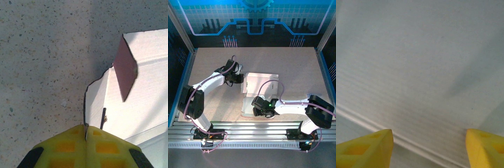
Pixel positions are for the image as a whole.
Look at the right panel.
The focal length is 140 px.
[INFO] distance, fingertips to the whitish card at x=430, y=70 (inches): 2
